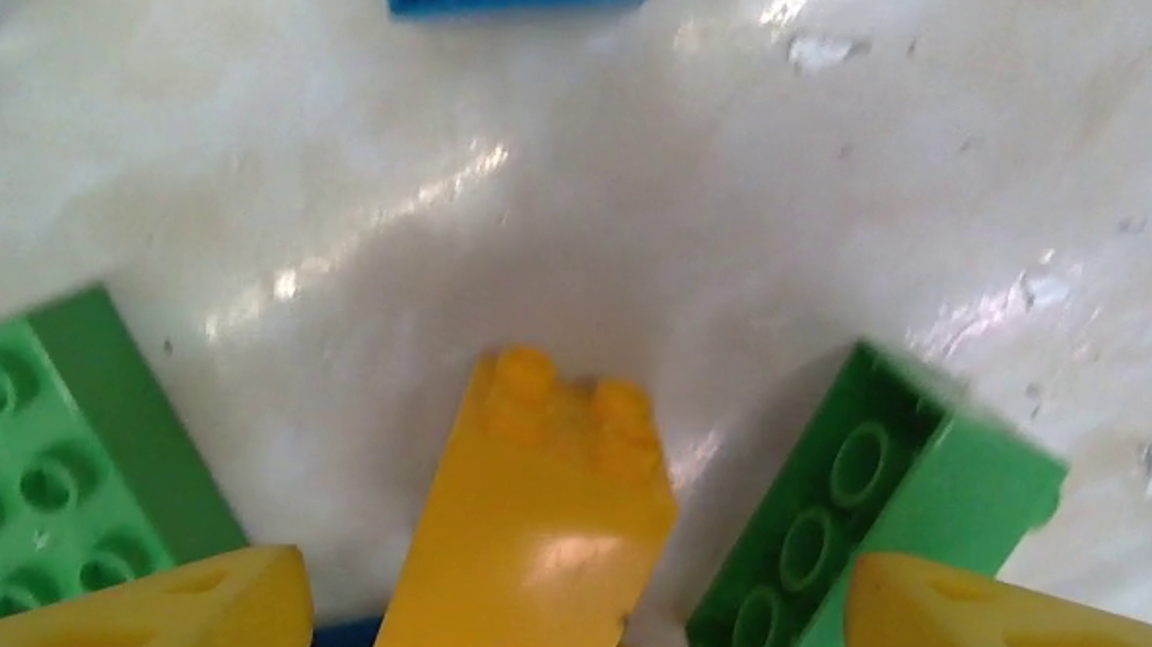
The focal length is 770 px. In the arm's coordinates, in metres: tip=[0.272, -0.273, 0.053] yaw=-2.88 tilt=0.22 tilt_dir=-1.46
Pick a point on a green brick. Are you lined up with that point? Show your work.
Green brick: pixel (898, 467)
Going straight down, the gripper lands at: (576, 553)
Error right in the image ~ 0.046 m
Error up in the image ~ 0.009 m
Image right, in the arm's axes = (cos(yaw), sin(yaw)) = (cos(-2.88), sin(-2.88)) = (-0.966, -0.259)
Image up, in the arm's axes = (-sin(yaw), cos(yaw)) = (0.259, -0.966)
Move = error right * image right + error up * image up = 0.046 * (-0.966, -0.259) + 0.009 * (0.259, -0.966) = (-0.042, -0.021) m
Goal = tip + move = (0.272, -0.273) + (-0.042, -0.021) = (0.230, -0.294) m
Distance to move = sqrt((-0.042)**2 + (-0.021)**2) = 0.047 m
Lined up (within 0.02 m)? 0.047 >= 0.02, so no
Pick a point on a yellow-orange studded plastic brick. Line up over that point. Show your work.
Yellow-orange studded plastic brick: pixel (548, 517)
Going straight down, the gripper lands at: (576, 553)
Error right in the image ~ -0.004 m
Error up in the image ~ 0.005 m
Image right, in the arm's axes = (cos(yaw), sin(yaw)) = (cos(-2.88), sin(-2.88)) = (-0.966, -0.259)
Image up, in the arm's axes = (-sin(yaw), cos(yaw)) = (0.259, -0.966)
Move = error right * image right + error up * image up = -0.004 * (-0.966, -0.259) + 0.005 * (0.259, -0.966) = (0.005, -0.004) m
Goal = tip + move = (0.272, -0.273) + (0.005, -0.004) = (0.277, -0.277) m
Distance to move = sqrt(0.005**2 + (-0.004)**2) = 0.006 m
Lined up before moving (within 0.02 m)? 0.006 < 0.02, so yes
